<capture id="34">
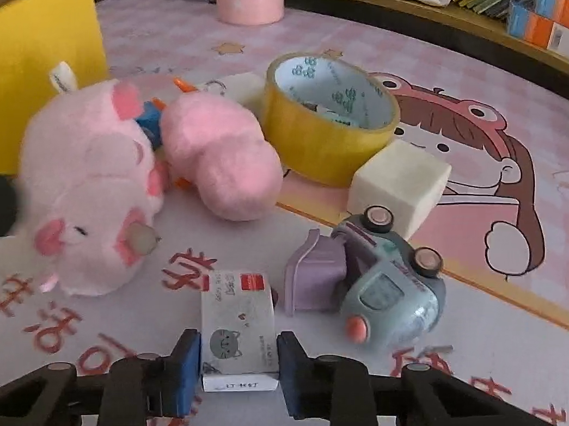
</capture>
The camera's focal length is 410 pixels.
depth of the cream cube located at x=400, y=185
approximately 8.0 inches
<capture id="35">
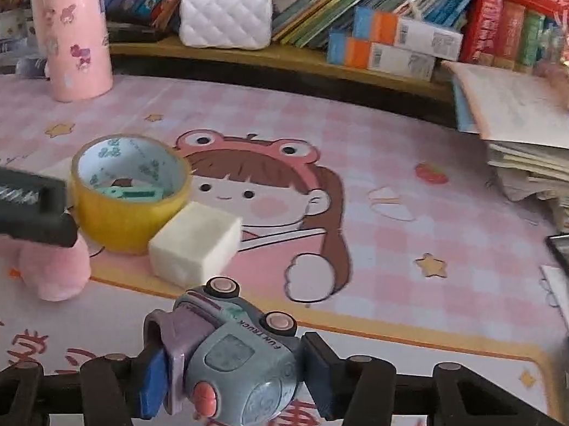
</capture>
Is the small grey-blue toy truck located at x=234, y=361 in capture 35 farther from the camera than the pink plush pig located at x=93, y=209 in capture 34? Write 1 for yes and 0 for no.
0
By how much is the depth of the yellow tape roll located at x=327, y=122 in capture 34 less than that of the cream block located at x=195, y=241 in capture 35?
1.5 inches
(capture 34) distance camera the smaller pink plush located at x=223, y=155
approximately 7.8 inches
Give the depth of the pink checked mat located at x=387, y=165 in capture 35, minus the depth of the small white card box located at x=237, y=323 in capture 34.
9.3 inches
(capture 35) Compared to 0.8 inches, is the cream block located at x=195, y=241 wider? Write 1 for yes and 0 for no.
1
